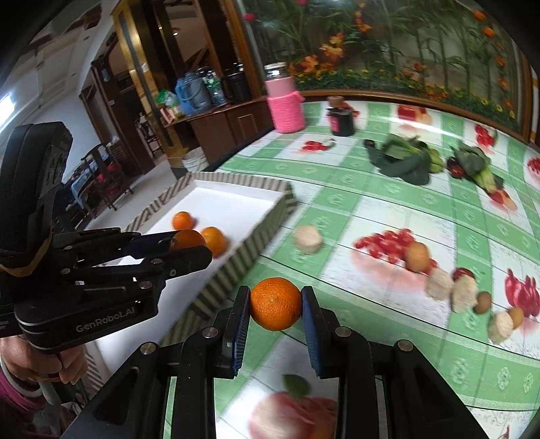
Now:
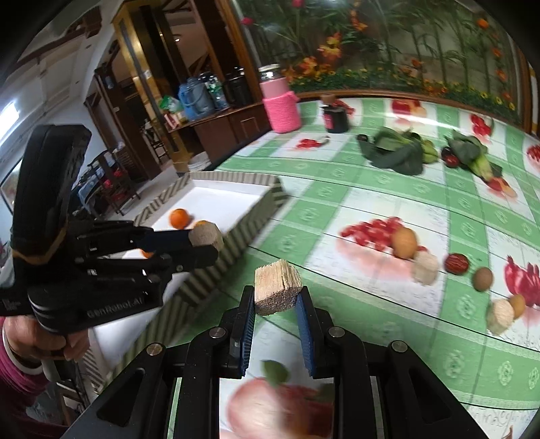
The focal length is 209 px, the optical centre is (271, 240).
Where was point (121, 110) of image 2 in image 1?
[116, 103]
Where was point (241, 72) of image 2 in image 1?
[240, 67]
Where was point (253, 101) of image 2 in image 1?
[252, 98]
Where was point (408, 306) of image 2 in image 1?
[419, 318]
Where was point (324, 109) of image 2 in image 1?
[330, 111]
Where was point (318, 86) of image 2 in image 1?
[318, 85]
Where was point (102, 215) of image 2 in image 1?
[94, 210]
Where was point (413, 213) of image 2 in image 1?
[423, 225]
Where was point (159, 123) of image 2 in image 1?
[154, 117]
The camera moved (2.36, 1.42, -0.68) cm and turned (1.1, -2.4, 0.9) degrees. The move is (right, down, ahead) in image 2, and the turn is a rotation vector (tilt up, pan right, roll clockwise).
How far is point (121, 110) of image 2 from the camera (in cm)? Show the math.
Match in image 1: (116, 103)
Lens distortion: too large to triangulate
Depth by eye ~ 228.1 cm
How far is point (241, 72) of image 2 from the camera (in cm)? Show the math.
Match in image 1: (240, 67)
Lens distortion: too large to triangulate
Depth by eye ~ 114.5 cm
